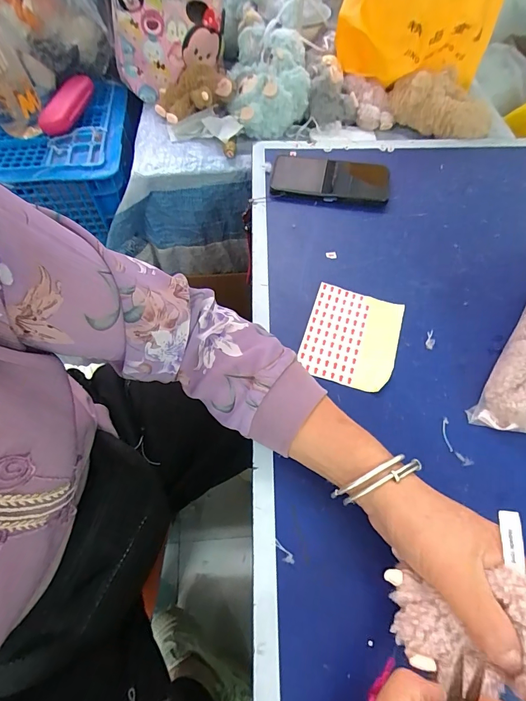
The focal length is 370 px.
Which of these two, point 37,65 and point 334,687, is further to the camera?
point 37,65

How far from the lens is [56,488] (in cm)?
27.8

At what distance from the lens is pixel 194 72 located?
1.989 ft

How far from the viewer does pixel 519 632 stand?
21.8cm

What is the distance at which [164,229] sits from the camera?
675 millimetres

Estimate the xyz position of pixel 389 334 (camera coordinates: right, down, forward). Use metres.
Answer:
(0.240, -0.030, 0.698)

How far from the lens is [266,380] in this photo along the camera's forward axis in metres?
0.311

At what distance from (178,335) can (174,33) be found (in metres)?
0.555

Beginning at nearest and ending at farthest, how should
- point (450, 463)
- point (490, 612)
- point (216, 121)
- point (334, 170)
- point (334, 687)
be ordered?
point (490, 612) < point (334, 687) < point (450, 463) < point (334, 170) < point (216, 121)

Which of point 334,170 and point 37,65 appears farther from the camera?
point 37,65

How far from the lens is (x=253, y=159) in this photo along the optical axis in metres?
0.559

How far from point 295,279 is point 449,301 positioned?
0.183 m

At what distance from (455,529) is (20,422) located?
0.977ft

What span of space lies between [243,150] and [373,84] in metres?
0.252

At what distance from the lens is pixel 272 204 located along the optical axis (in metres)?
0.506

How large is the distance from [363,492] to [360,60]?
0.701 m

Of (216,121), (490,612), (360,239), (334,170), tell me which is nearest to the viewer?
(490,612)

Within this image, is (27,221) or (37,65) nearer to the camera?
(27,221)

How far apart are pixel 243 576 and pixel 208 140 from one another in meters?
0.825

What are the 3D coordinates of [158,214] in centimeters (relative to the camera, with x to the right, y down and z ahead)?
(-18.4, -23.9, 64.9)

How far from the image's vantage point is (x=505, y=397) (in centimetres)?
34.6

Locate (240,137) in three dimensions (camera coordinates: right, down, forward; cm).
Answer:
(-3.8, -35.7, 61.5)

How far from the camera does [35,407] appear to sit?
261mm
